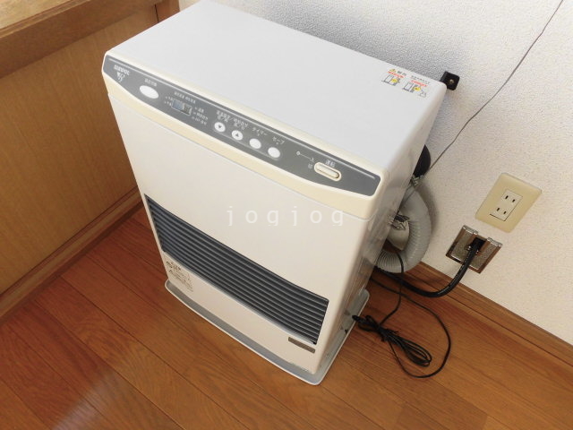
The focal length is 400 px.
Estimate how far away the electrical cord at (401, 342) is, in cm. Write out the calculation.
Endpoints: (375, 282), (449, 356)
True size ~ 22.7 cm
Size in the image = sqrt((449 - 375)**2 + (356 - 282)**2) = 105 px
Distance = focal length * true size / size in the image = 400 * 22.7 / 105 = 86.5 cm
